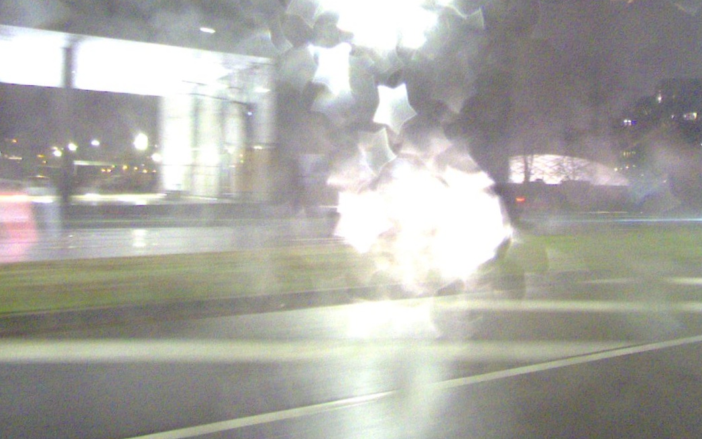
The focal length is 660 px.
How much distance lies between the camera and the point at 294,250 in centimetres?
1077

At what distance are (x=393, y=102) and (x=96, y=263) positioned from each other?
22.0 m

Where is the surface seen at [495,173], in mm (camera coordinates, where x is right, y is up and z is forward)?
(8737, 2689, 40372)

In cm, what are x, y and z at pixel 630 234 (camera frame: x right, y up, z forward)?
(642, -32, 1556)

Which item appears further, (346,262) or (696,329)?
(346,262)

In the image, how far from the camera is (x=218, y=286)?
24.2 ft

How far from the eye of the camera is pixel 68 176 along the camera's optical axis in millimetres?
27054

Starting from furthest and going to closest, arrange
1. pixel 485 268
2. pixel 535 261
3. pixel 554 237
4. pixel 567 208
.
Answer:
pixel 567 208 → pixel 554 237 → pixel 535 261 → pixel 485 268

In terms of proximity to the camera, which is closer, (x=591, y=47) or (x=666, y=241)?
(x=666, y=241)

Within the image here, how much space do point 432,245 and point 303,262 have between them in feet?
12.2

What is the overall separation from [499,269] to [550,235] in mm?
5216

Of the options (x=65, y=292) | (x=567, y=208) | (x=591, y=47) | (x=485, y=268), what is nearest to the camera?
(x=65, y=292)

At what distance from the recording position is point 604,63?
33.9 metres

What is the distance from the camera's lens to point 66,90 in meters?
27.6

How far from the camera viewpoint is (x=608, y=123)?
35143 mm

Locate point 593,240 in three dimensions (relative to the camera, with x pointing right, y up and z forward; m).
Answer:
(4.95, -0.40, 13.78)

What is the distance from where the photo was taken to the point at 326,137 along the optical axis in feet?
110

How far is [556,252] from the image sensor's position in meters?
11.2

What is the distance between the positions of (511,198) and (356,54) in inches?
532

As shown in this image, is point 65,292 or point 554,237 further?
point 554,237

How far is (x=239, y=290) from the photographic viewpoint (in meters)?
7.26

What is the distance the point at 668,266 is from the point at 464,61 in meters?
28.8

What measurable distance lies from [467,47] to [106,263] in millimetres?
27413
